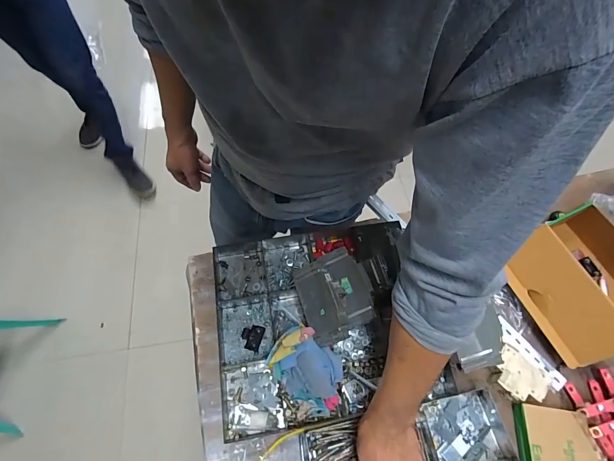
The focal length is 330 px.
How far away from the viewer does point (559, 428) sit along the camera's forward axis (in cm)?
49.9

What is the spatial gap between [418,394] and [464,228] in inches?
9.39

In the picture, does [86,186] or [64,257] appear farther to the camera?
[86,186]

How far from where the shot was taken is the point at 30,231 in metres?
1.714

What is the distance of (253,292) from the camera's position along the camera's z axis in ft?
1.971

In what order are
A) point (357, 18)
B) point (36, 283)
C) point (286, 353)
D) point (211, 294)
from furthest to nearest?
point (36, 283) > point (211, 294) > point (286, 353) > point (357, 18)

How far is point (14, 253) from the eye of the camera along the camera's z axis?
1.593m

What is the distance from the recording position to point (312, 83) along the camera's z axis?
239mm

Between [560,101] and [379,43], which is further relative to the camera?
[379,43]

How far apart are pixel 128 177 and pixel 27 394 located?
837mm

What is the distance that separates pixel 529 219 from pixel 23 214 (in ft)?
7.338

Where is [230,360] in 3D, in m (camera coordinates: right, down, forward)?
(-0.129, 0.219, 0.550)

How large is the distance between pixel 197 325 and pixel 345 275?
0.276 m

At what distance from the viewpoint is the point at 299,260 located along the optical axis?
0.639m

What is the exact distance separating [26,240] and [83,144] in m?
0.612

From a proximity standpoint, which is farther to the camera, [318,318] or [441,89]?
[318,318]

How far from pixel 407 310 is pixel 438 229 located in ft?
0.417

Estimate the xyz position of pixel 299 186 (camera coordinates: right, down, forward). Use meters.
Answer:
(-0.011, -0.062, 0.457)

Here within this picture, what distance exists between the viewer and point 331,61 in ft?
0.716

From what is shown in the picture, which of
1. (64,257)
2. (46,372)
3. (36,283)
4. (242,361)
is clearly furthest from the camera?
(64,257)

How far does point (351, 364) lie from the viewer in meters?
0.553

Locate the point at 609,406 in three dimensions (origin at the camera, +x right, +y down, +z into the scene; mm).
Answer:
(458, 266, 495)

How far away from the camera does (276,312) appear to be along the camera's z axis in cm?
58.5
